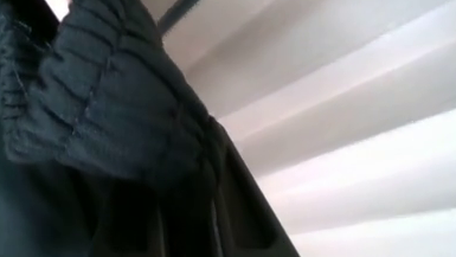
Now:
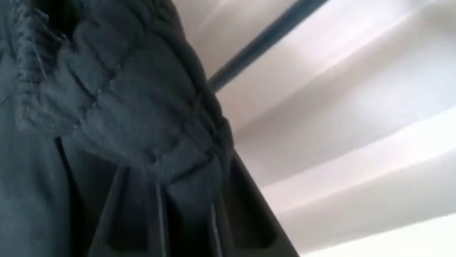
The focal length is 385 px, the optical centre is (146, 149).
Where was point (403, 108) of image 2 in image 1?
[373, 20]
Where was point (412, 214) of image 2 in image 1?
[380, 127]
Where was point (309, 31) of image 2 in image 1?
out of view
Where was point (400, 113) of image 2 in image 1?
[370, 25]
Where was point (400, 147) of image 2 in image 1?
[370, 61]
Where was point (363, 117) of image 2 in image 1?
[332, 32]
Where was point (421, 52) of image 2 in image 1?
out of view
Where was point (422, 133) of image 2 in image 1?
[391, 44]
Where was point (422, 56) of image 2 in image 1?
out of view
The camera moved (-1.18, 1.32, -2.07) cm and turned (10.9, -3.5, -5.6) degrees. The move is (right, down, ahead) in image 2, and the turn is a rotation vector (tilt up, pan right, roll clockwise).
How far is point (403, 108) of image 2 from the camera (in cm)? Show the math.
In image 1: (373, 20)
Lens distortion: small
Corrected for the turn = (373, 20) rotated by (-10.9, 3.5, 5.6) degrees = (404, 117)
Shift in y = 117 - 108 = 9 px, too small to triangulate
Depth by eye: about 56.5 cm
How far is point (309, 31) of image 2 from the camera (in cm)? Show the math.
In image 1: out of view, so can't triangulate
Depth by eye: about 61.2 cm
